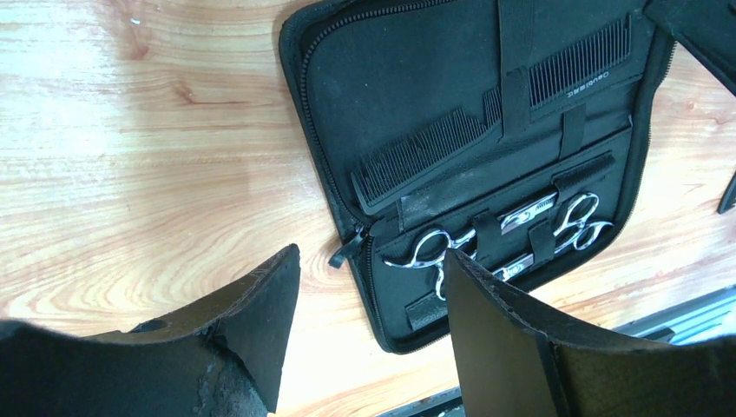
* **depth of the spot at <509, 299>:** 9.4 cm.
* **the spot at <456, 349> distance from the spot at <551, 210>:** 16.5 cm.
* **farthest of the spot at <551, 210> and the spot at <41, 151>:** The spot at <551, 210>.
* **nearer to lens (the spot at <394, 298> / the spot at <480, 279>):** The spot at <480, 279>.
* **the spot at <154, 198> depth:** 15.3 cm.
* **spatial distance the spot at <509, 299> to the spot at <480, 279>:** 1.5 cm.
* **distance camera to the spot at <456, 349>:** 12.6 cm.
* **direct distance the spot at <154, 198>–the spot at <41, 151>:** 3.8 cm.
